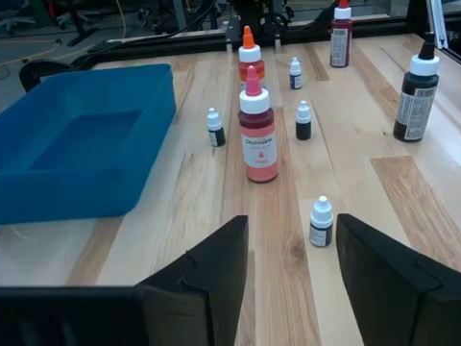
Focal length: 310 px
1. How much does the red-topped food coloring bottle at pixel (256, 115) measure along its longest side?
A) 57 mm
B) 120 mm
B)
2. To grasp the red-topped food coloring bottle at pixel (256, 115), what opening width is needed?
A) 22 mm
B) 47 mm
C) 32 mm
C)
